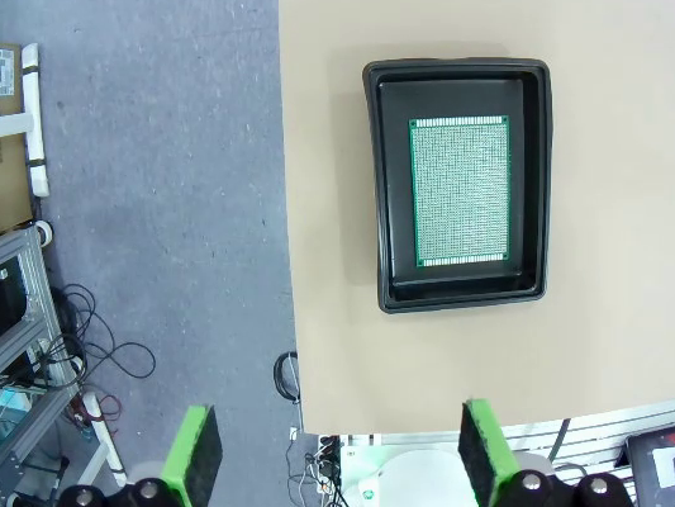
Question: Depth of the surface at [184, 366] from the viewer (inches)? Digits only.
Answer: 56.6

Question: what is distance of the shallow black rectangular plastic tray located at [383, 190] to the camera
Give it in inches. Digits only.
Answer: 12.7

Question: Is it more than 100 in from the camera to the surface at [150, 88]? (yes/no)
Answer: no

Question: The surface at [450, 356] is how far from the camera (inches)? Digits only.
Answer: 16.0

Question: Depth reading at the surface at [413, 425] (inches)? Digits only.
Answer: 17.0

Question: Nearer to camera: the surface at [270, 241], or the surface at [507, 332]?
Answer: surface at [507, 332]

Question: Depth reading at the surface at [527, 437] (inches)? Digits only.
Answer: 24.0

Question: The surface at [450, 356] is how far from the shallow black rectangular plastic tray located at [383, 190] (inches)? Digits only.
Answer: 7.0

